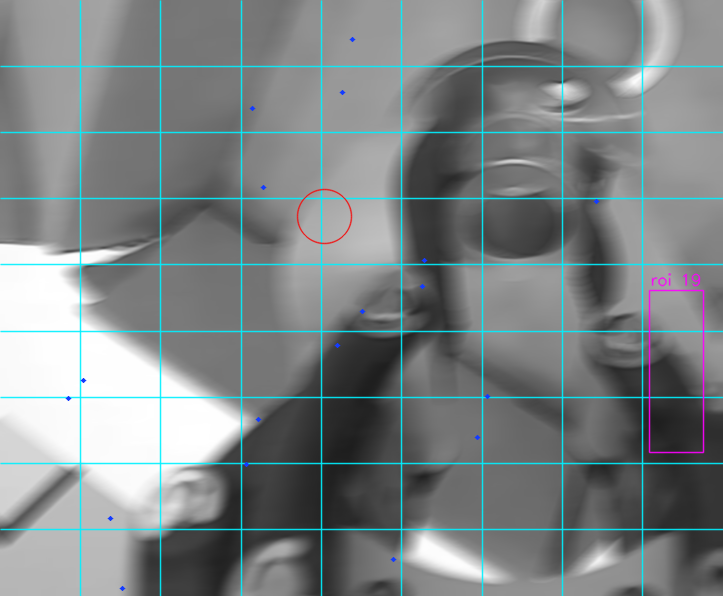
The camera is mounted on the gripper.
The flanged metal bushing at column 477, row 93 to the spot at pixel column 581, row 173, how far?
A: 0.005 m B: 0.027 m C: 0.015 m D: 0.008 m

B

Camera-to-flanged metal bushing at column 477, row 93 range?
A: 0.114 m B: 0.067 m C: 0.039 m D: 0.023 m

A

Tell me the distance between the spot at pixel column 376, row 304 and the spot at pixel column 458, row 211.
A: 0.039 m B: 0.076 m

A

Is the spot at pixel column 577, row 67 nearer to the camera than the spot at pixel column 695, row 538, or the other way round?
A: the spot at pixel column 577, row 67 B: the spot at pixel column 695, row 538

B

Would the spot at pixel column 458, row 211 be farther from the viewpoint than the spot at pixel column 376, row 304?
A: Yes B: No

A

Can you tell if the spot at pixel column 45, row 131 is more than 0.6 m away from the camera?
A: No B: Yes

A

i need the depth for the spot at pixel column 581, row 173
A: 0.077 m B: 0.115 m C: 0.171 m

B

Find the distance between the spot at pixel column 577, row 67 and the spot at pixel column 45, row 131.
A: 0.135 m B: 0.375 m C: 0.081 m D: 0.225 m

D

